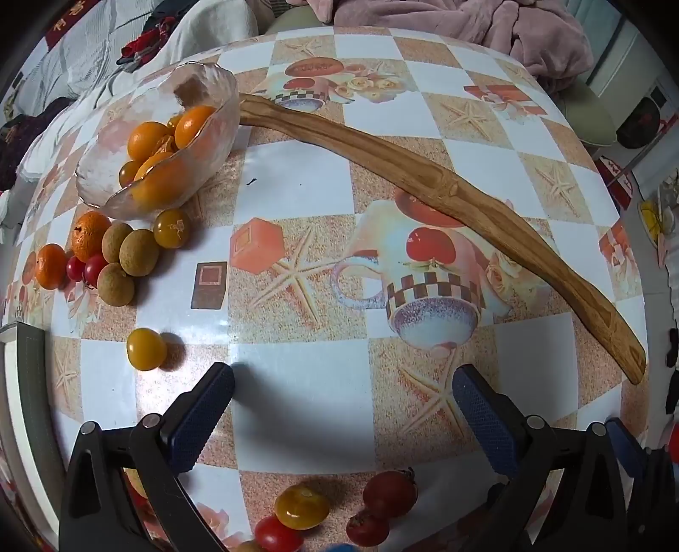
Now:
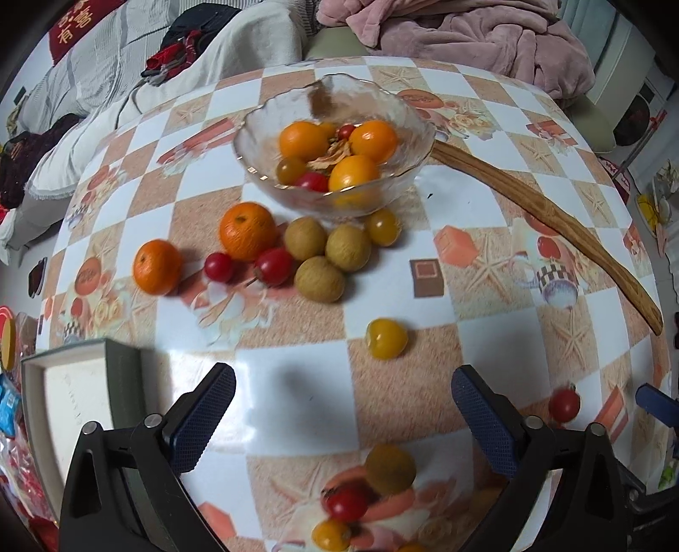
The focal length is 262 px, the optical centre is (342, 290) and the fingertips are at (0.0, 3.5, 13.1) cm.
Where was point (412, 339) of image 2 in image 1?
[179, 354]
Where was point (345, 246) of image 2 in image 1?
[122, 252]
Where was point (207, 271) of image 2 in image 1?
[69, 271]
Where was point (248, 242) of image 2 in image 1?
[82, 249]
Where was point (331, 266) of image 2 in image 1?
[118, 272]
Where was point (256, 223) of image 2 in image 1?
[86, 232]
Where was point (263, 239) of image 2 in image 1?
[92, 246]
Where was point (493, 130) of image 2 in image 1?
[402, 91]
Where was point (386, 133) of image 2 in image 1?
[203, 118]
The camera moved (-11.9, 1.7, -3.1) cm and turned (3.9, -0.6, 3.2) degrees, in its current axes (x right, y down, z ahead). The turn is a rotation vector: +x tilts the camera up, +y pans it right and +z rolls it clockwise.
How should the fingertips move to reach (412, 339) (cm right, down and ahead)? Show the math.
In image 1: (179, 354)
Lens distortion: too large to triangulate
Depth ~ 14.2 cm
Right of the camera ~ 3.9 cm
Down from the camera ~ 2.8 cm
Offset = (right, down, depth) - fingertips = (3.9, 2.8, 14.2) - (0.0, 3.5, 13.1) = (3.9, -0.7, 1.1) cm
If I closed now, would that point be between the fingertips? maybe
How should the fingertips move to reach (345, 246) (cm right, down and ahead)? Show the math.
In image 1: (122, 252)
Lens distortion: too large to triangulate
Depth ~ 13.9 cm
Right of the camera = (x - centre x) * depth / focal length = (345 - 342) * 13.9 / 262 = 0.2 cm
Down from the camera = (y - centre y) * depth / focal length = (246 - 290) * 13.9 / 262 = -2.3 cm
Offset = (right, down, depth) - fingertips = (0.2, -2.3, 13.9) - (0.0, 3.5, 13.1) = (0.2, -5.8, 0.8) cm
If I closed now, would that point be between the fingertips? no
